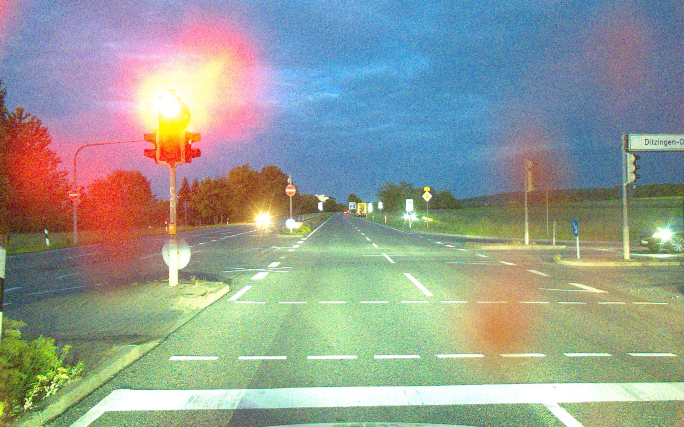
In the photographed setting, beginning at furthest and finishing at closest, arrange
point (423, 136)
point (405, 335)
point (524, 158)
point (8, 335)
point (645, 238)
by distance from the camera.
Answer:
point (423, 136) > point (524, 158) > point (645, 238) > point (405, 335) > point (8, 335)

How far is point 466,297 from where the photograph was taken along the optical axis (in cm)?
1047

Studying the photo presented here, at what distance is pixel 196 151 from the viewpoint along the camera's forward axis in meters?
10.6

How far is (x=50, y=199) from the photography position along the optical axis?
37.9 m

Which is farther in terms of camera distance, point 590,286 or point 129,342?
point 590,286

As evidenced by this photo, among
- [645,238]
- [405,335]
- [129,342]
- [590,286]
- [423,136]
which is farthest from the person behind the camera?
[423,136]

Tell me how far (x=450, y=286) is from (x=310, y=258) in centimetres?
768

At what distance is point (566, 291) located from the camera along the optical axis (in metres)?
11.4

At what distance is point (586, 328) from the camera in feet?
25.2

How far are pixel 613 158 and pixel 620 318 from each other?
11.0m

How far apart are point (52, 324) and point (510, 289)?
322 inches

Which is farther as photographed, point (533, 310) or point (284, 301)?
point (284, 301)

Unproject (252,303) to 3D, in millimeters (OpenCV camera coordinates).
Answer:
(-1590, 1497, 9621)

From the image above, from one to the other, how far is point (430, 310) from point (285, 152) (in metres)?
26.9

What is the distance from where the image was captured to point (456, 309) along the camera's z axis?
9.06 meters

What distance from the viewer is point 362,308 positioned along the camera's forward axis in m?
9.23

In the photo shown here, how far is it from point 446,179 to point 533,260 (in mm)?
27279

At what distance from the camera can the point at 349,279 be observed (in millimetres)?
13154

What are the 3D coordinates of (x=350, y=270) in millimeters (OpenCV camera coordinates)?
(78, 1529, 15334)

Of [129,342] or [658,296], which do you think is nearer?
[129,342]

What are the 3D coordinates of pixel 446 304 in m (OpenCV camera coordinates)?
(1.67, 1.52, 9.67)

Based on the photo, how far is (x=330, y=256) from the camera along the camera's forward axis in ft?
65.5

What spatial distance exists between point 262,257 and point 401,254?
507cm
